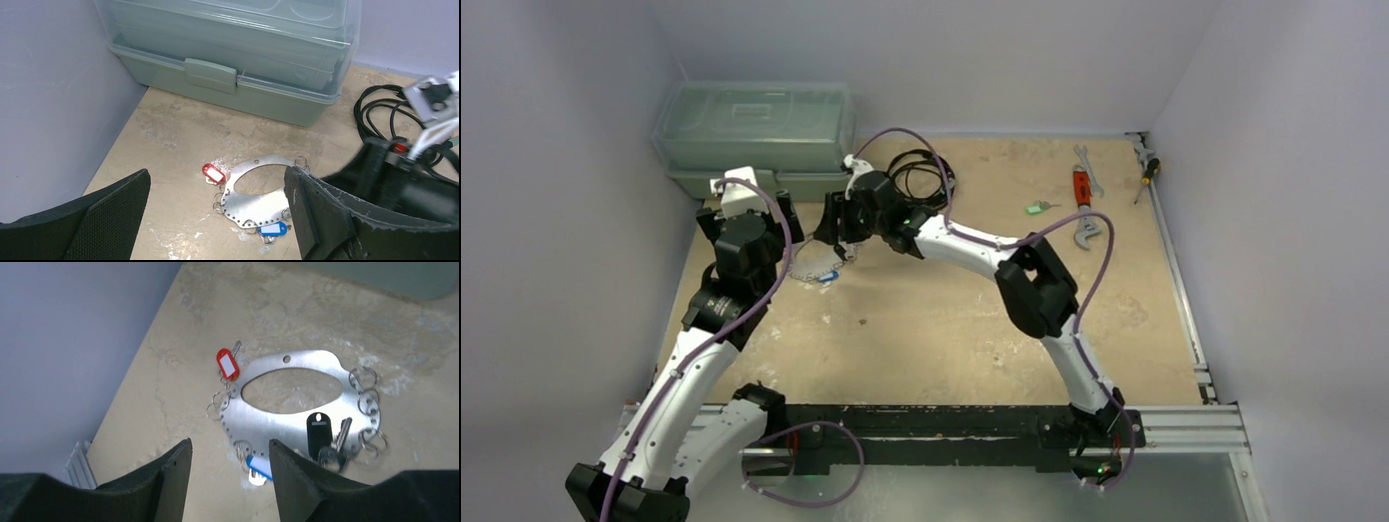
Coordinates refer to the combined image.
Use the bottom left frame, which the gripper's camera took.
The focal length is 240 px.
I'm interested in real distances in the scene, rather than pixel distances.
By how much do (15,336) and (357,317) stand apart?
46.1cm

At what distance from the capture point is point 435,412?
182mm

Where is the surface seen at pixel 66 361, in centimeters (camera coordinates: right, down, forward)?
(-29.2, -5.9, 40.7)

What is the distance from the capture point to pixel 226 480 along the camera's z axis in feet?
0.94

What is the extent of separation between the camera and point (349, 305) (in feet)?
0.76

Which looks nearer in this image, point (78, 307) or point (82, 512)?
point (82, 512)

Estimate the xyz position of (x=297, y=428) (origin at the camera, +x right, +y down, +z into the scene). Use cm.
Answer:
(6.6, 3.4, 24.4)

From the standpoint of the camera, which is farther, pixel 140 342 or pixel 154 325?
pixel 140 342

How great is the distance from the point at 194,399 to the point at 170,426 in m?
0.06

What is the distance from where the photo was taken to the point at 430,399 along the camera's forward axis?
0.18m

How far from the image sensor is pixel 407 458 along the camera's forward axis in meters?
0.19

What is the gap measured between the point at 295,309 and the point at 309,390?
9.7 centimetres

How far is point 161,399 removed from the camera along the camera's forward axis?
0.38 m

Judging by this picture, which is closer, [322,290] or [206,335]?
[322,290]

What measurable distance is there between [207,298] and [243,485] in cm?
26.8

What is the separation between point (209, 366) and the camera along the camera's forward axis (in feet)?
1.09

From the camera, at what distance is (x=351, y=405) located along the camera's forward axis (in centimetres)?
21.8
